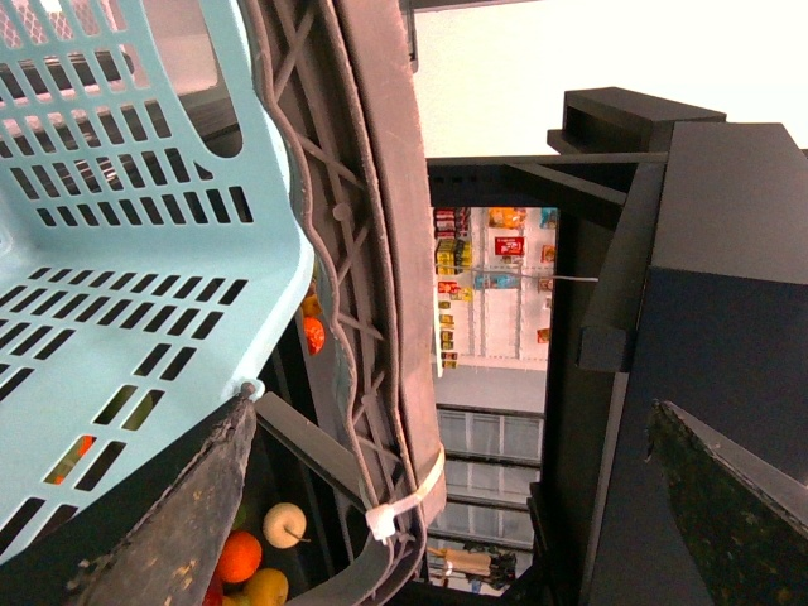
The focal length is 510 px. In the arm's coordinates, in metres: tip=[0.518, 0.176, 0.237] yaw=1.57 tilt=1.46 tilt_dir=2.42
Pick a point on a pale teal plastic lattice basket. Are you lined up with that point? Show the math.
Pale teal plastic lattice basket: at (153, 284)
Where the gripper would land, going straight down: (368, 414)
Error right in the picture ~ 0.155 m (measured in the arm's xy plane; from this camera angle, the point appears left of the landing spot)
Error up in the picture ~ 0.094 m
Picture right, in the arm's axes = (cos(yaw), sin(yaw)) = (cos(1.57), sin(1.57)) = (0.001, 1.000)
Picture up, in the arm's axes = (-sin(yaw), cos(yaw)) = (-1.000, 0.001)
Move = error right * picture right + error up * picture up = 0.155 * (0.001, 1.000) + 0.094 * (-1.000, 0.001) = (-0.094, 0.155) m
Target = tip + move = (0.518, 0.176) + (-0.094, 0.155) = (0.424, 0.331) m
Length of the move = sqrt((-0.094)**2 + 0.155**2) = 0.181 m
Lined up (within 0.02 m)? 0.181 >= 0.02, so no
